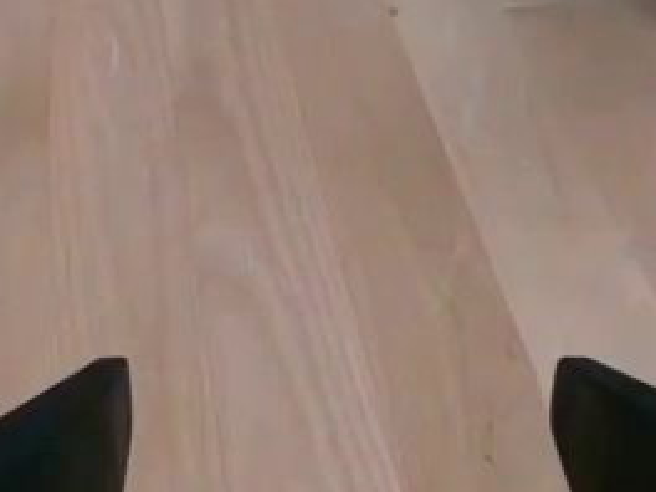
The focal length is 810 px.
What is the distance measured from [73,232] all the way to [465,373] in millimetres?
134

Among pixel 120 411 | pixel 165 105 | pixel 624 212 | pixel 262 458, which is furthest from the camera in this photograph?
pixel 165 105

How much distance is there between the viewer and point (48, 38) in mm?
321

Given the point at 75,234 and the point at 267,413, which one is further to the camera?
the point at 75,234

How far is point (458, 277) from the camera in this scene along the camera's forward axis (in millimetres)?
259

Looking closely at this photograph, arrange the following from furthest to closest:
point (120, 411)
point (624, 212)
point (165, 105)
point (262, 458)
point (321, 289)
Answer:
1. point (165, 105)
2. point (624, 212)
3. point (321, 289)
4. point (262, 458)
5. point (120, 411)

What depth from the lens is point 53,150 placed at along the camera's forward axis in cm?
28.4

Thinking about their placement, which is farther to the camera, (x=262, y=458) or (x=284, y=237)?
(x=284, y=237)

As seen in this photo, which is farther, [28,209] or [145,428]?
[28,209]

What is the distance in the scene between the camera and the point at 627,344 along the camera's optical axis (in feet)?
0.81

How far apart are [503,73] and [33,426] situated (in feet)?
0.89

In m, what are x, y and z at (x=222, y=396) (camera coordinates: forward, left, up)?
(0.230, 0.031, -0.043)

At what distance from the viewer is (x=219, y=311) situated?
0.810ft

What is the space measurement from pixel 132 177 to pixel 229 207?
1.46 inches

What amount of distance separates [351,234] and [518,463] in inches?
3.48

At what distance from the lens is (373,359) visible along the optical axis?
240 mm

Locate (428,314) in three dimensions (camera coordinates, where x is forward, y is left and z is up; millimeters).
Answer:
(250, -30, -21)

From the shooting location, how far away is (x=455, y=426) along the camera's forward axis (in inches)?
9.00

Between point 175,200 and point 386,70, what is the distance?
101 millimetres

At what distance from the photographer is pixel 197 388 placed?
0.758 ft

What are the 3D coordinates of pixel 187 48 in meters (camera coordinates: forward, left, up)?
(0.320, 0.057, 0.079)

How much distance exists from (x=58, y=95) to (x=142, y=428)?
0.14m

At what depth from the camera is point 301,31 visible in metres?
0.33
